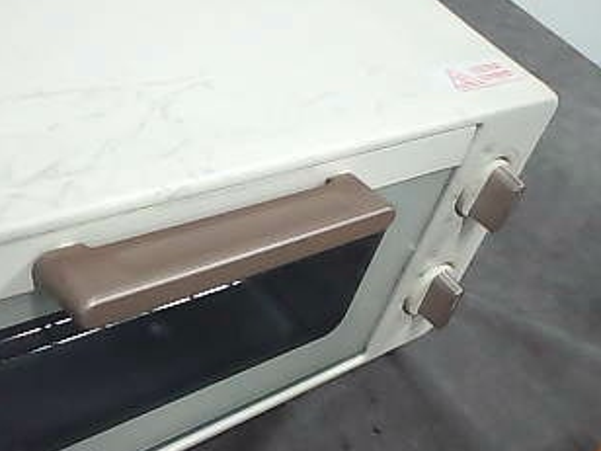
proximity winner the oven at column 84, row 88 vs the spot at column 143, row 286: the spot at column 143, row 286
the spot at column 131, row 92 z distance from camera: 0.324 m
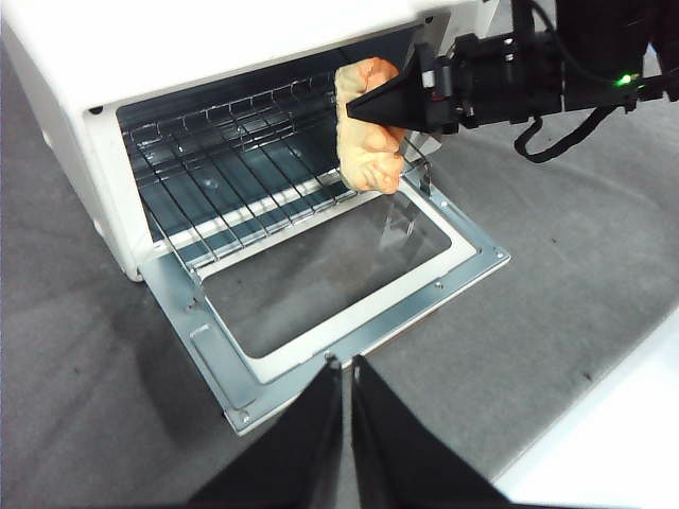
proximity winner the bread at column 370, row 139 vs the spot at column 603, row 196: the bread at column 370, row 139
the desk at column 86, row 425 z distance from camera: 0.349 m
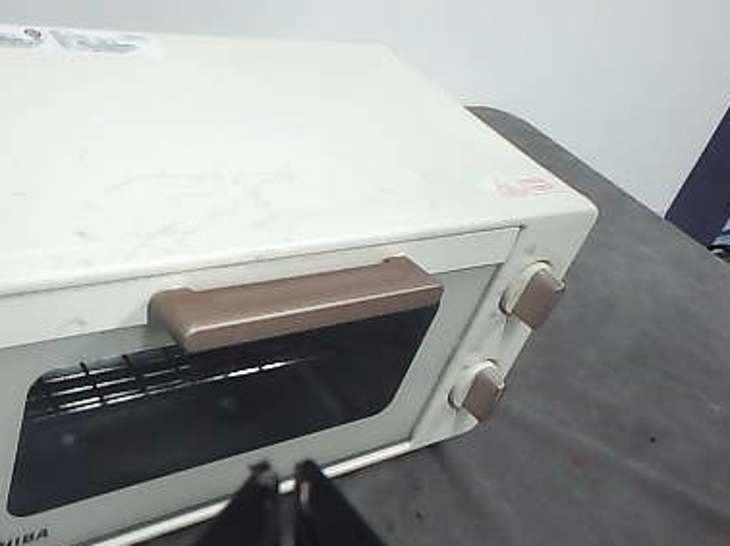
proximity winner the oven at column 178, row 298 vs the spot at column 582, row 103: the oven at column 178, row 298
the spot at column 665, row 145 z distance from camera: 1.567 m
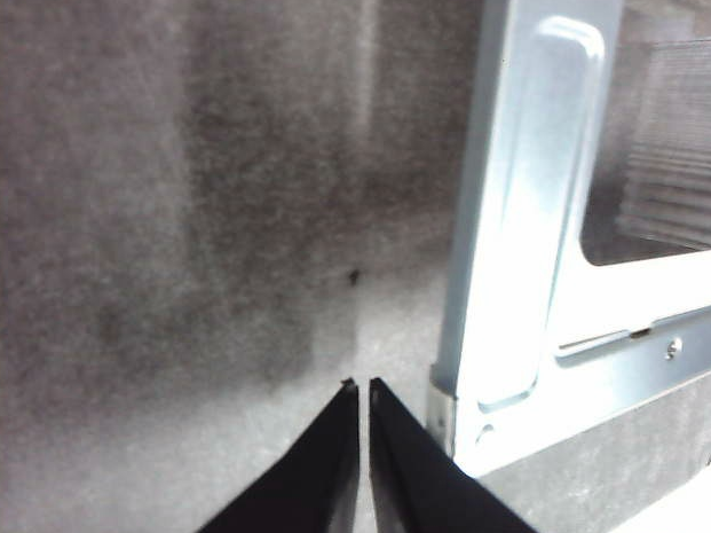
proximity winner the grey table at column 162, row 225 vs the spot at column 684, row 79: the grey table at column 162, row 225
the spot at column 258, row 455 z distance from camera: 0.129 m
